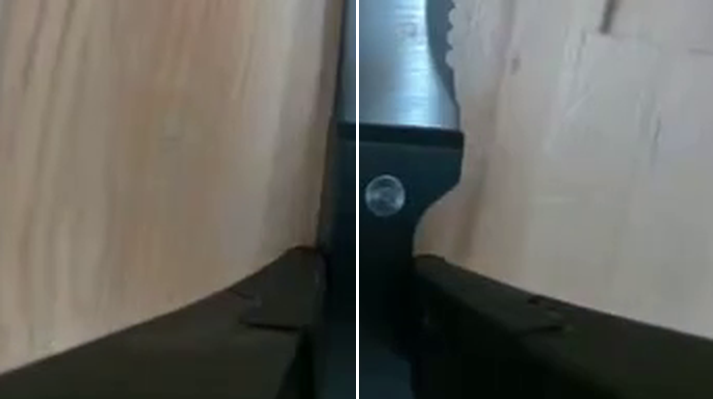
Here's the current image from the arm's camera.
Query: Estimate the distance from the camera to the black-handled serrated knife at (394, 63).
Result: 3.8 inches
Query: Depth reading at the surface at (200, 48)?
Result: 3.9 inches
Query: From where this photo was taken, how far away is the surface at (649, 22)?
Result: 4.4 inches
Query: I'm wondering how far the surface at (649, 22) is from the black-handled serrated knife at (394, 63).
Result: 1.8 inches
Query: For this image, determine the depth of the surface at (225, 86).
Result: 4.0 inches
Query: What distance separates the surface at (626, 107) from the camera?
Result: 4.5 inches
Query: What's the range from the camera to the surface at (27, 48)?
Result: 3.7 inches
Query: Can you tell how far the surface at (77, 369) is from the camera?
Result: 1.8 inches
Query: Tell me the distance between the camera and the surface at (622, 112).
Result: 4.5 inches
